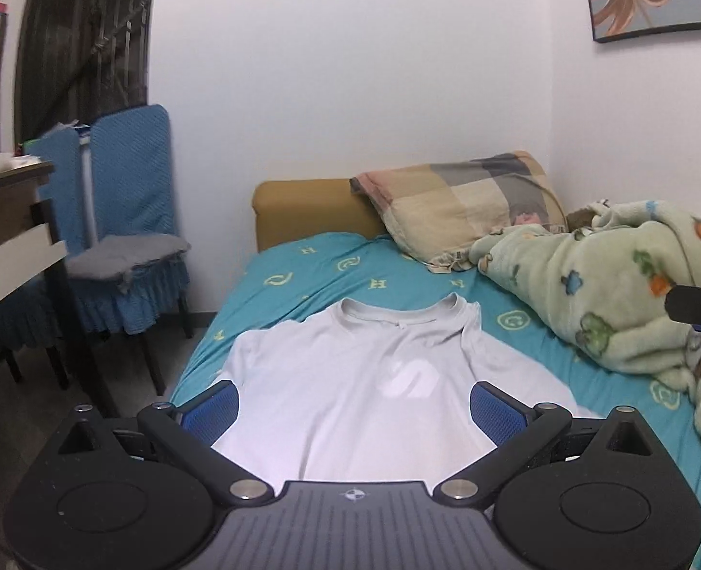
- camera to the tan headboard at (304, 208) distance pls
(Unit: cm)
- 109.0cm.
- For the log: distance between the blue-covered chair at (126, 213) and the patchwork pillow at (464, 203)? (Unit: cm)
- 116.3cm.
- I'd like to know which is nearer the camera: the blue-covered chair at (126, 213) or the white T-shirt at (362, 343).
- The white T-shirt.
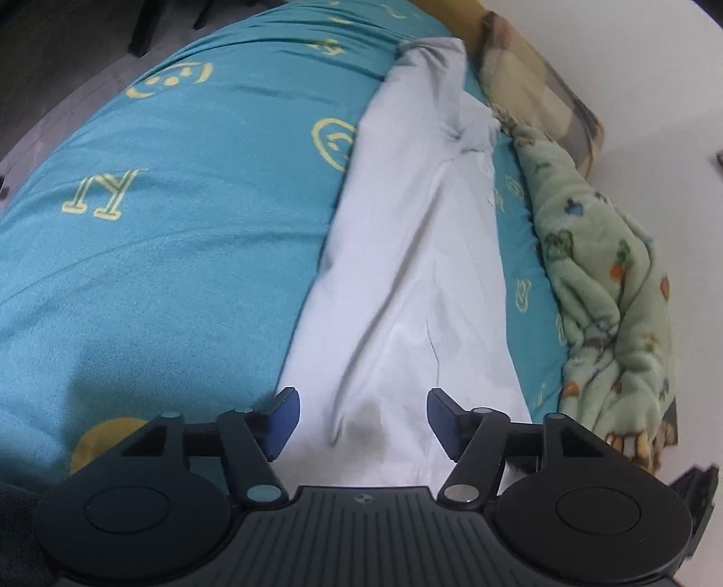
- camera to the white shirt at (407, 271) distance pls
(Unit: cm)
- 28.8cm.
- For the log: distance between the spot at (305, 105) and the white shirt at (407, 271)? (Unit: cm)
- 18.5cm.
- I'd like to know which is nearer the camera: the teal bedsheet at (158, 249) or the spot at (512, 245).
- The teal bedsheet at (158, 249).
